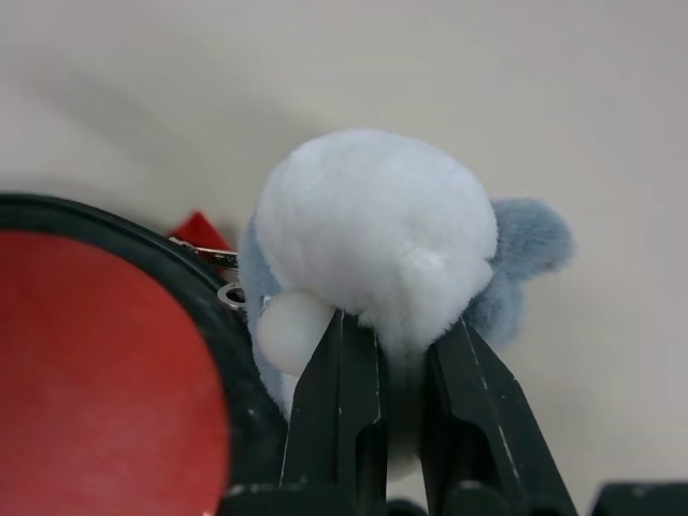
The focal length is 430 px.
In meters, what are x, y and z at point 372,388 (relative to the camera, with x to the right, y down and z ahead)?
(0.005, 0.020, 0.064)

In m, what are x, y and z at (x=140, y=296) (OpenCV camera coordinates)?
(-0.069, 0.013, 0.146)

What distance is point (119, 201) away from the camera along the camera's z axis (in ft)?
0.54

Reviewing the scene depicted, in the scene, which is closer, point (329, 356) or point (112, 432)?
point (329, 356)

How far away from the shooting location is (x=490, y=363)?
0.222 feet

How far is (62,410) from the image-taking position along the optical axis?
5.09 inches

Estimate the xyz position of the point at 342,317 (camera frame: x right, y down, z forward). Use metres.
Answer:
(0.001, 0.011, 0.077)

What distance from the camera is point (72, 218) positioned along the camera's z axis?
0.498ft

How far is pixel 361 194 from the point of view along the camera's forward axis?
7.4 cm

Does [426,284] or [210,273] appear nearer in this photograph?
[426,284]

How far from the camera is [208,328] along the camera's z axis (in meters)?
0.15

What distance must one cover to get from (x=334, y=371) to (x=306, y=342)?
0.02 m

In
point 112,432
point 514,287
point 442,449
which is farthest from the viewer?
point 112,432

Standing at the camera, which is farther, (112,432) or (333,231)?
(112,432)

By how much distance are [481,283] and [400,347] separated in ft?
0.07

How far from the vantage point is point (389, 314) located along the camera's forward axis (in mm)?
71

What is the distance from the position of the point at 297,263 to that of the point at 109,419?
94 millimetres

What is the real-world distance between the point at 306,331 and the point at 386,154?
0.121 feet

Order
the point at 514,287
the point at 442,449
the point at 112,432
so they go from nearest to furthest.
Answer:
the point at 442,449, the point at 514,287, the point at 112,432

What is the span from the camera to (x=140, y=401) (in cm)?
13.5

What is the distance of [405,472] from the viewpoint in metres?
0.08

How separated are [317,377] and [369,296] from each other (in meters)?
0.02
